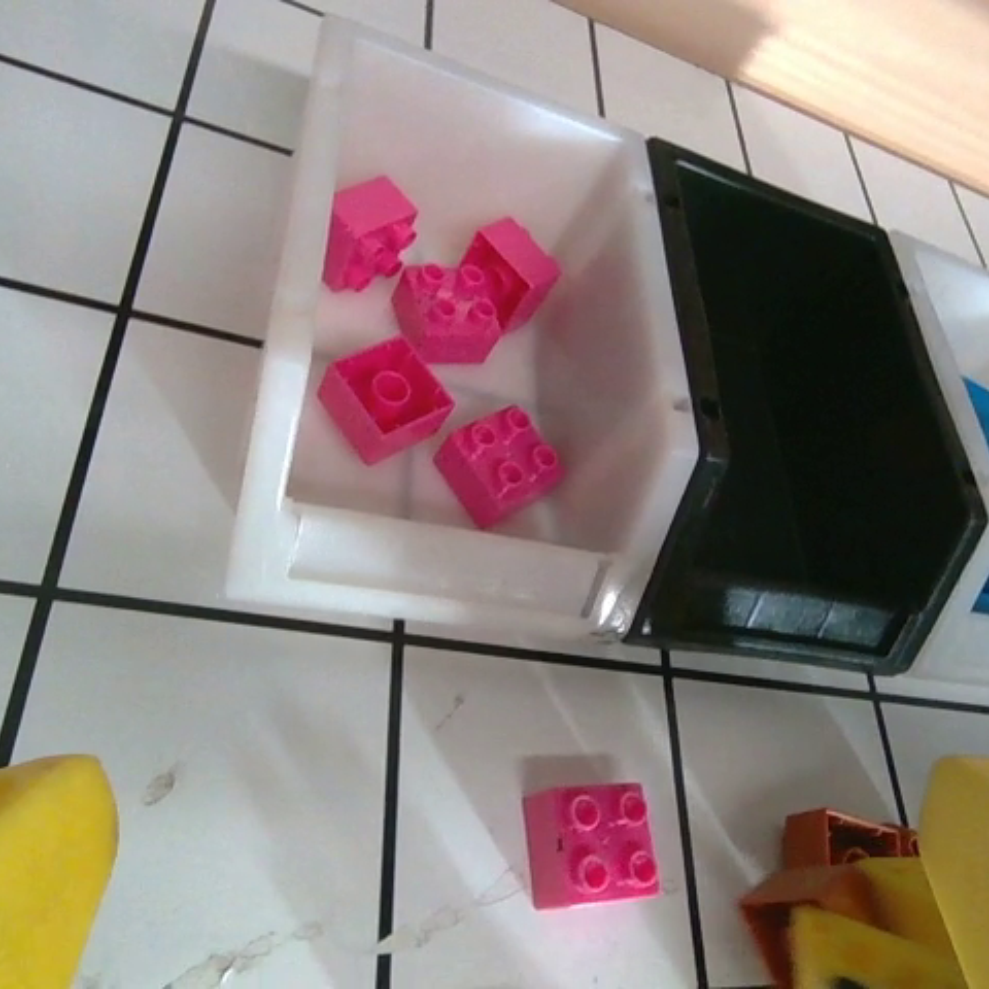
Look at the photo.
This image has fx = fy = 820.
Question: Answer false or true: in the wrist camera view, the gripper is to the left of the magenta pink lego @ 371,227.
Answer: False.

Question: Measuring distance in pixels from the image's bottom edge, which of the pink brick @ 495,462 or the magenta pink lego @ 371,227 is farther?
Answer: The magenta pink lego.

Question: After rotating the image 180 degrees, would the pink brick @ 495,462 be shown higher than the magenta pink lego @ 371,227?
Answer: Yes.

